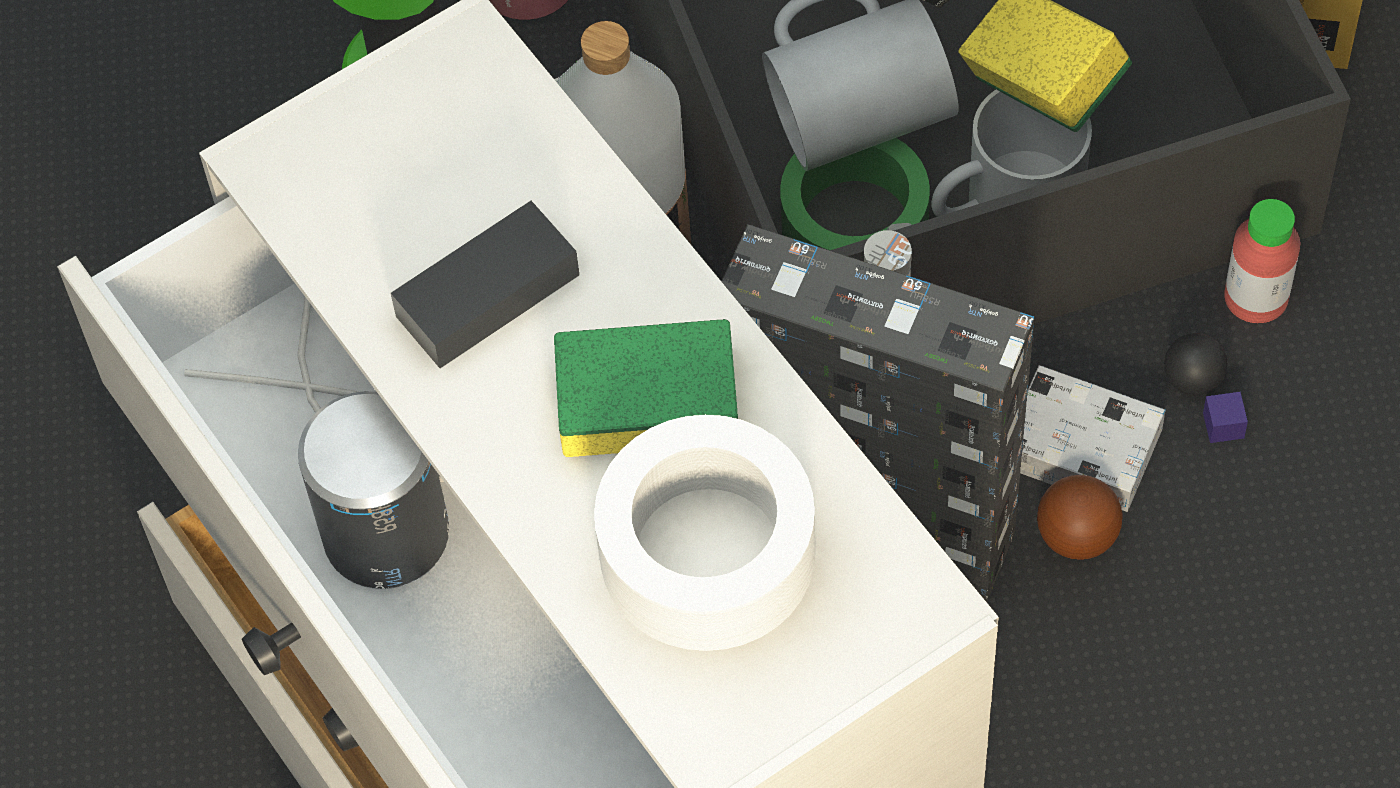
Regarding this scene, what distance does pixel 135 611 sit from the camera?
232.8cm

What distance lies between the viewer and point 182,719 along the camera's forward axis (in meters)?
2.288

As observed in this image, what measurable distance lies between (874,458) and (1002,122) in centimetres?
34.9

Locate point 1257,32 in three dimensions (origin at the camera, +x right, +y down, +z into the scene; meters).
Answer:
(0.390, -0.253, 2.408)

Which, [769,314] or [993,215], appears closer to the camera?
[769,314]

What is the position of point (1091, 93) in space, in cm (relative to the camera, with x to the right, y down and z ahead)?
(26.6, -20.4, 233.7)

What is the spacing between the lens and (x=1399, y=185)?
8.046ft

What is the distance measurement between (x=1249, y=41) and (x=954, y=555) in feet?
1.476

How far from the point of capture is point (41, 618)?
2.328 metres

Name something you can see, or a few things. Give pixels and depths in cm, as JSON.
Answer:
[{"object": "box", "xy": [1087, 433], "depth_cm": 233.1}]

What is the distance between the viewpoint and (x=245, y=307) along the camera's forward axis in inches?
81.88

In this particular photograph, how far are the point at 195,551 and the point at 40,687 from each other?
17.5 centimetres

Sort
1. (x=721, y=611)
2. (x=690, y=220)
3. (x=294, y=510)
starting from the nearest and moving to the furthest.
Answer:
(x=721, y=611)
(x=294, y=510)
(x=690, y=220)

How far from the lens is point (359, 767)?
7.400 feet

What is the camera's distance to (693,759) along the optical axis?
69.92 inches

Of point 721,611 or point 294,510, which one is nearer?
point 721,611

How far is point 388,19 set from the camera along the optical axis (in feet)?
7.870

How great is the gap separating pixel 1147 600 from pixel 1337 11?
458 millimetres
